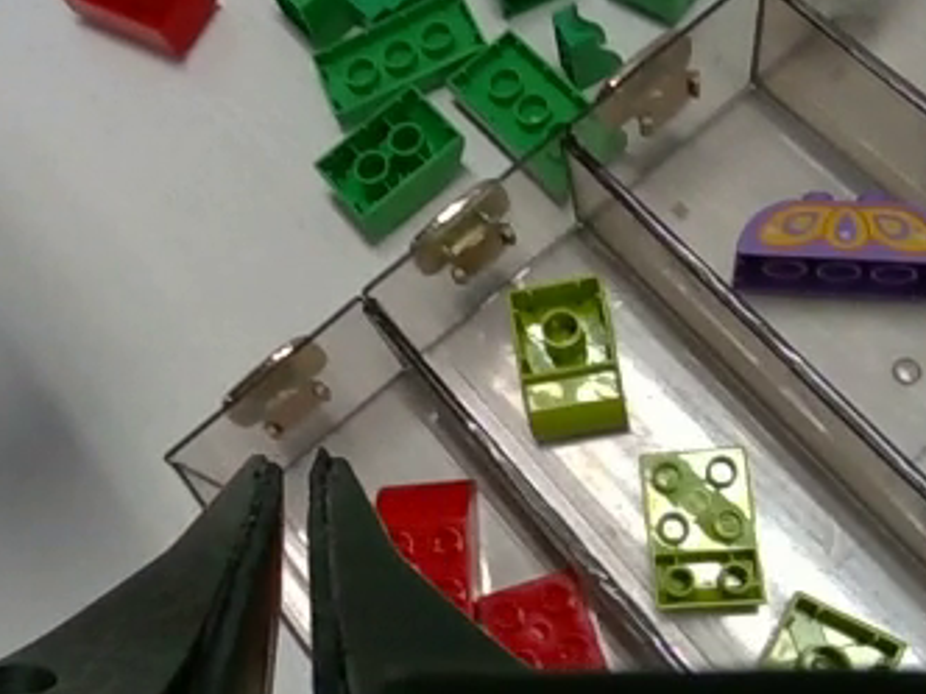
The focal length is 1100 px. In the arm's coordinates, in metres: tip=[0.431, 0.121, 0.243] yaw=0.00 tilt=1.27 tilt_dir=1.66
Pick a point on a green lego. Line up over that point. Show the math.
Green lego: pixel (394, 163)
Spot straight below the gripper: (504, 658)
Error right in the image ~ -0.031 m
Error up in the image ~ 0.176 m
Image right, in the arm's axes = (cos(yaw), sin(yaw)) = (cos(0.00), sin(0.00)) = (1.000, 0.000)
Image up, in the arm's axes = (-sin(yaw), cos(yaw)) = (0.000, 1.000)
Move = error right * image right + error up * image up = -0.031 * (1.000, 0.000) + 0.176 * (0.000, 1.000) = (-0.031, 0.176) m
Target = tip + move = (0.431, 0.121) + (-0.031, 0.176) = (0.400, 0.297) m
Length of the move = sqrt((-0.031)**2 + 0.176**2) = 0.179 m
Already lined up (within 0.02 m)? 0.179 >= 0.02, so no
